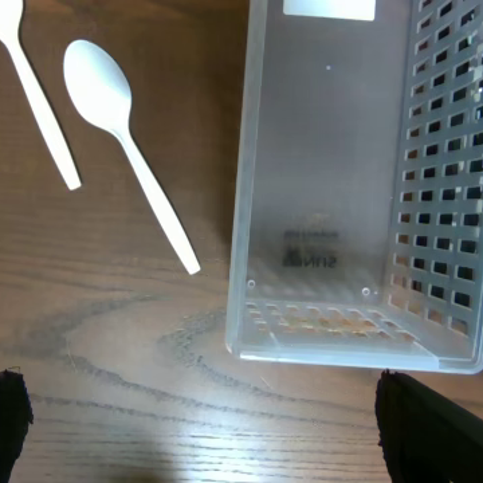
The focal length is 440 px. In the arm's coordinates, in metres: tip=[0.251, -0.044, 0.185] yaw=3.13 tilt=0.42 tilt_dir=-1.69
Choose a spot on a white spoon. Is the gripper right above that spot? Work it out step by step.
White spoon: at (97, 86)
Going straight down, the gripper lands at: (182, 280)
Offset right in the image ~ -0.056 m
Offset up in the image ~ 0.125 m
Image right, in the arm's axes = (cos(yaw), sin(yaw)) = (cos(3.13), sin(3.13)) = (-1.000, 0.012)
Image up, in the arm's axes = (-sin(yaw), cos(yaw)) = (-0.012, -1.000)
Move = offset right * image right + offset up * image up = -0.056 * (-1.000, 0.012) + 0.125 * (-0.012, -1.000) = (0.054, -0.126) m
New position = tip + move = (0.251, -0.044) + (0.054, -0.126) = (0.305, -0.170) m
Distance to move = sqrt(0.054**2 + (-0.126)**2) = 0.137 m
Lined up (within 0.02 m)? 0.137 >= 0.02, so no
